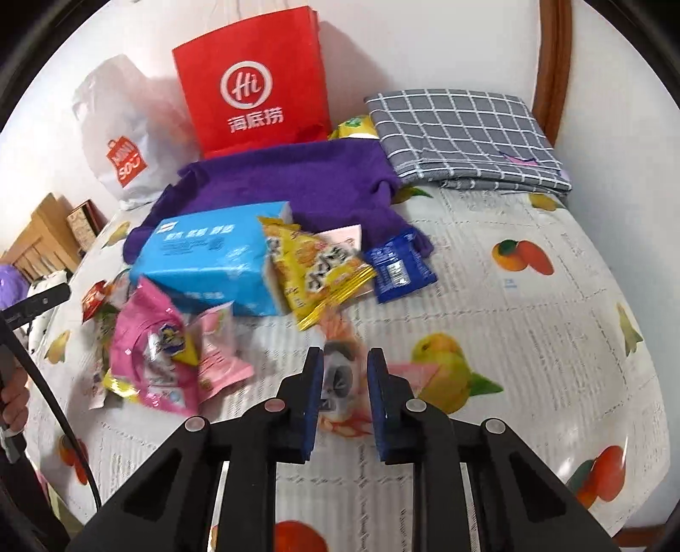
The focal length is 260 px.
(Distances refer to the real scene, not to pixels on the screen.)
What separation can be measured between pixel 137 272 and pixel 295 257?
0.525ft

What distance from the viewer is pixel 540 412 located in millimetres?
138

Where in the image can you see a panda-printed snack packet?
[340,374]

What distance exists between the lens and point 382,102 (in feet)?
1.201

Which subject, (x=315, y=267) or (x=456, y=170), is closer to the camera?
(x=315, y=267)

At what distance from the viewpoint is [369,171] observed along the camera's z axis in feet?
1.022

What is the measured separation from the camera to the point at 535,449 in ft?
0.402

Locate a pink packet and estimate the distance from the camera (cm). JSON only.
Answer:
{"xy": [157, 357], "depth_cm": 13.9}

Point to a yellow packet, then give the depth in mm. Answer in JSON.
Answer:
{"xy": [316, 272], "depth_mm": 188}

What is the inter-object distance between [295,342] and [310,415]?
126 mm

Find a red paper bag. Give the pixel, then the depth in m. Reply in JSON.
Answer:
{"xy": [255, 85], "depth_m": 0.290}

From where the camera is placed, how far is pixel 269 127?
35.2cm

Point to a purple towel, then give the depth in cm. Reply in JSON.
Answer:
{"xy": [293, 178], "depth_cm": 35.4}

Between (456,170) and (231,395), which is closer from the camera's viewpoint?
(231,395)

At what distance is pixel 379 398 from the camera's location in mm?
81

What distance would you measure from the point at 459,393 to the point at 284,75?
0.441m

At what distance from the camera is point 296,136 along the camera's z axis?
367 millimetres

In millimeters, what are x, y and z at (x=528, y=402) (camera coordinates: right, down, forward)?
(135, 84, 146)

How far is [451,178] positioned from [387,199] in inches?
5.09

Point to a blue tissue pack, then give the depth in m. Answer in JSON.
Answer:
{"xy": [212, 259], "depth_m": 0.181}

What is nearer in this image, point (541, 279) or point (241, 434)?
point (241, 434)

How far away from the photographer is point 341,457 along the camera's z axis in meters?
0.141

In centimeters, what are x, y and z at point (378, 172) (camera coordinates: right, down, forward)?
(3.9, -13.9, 29.0)
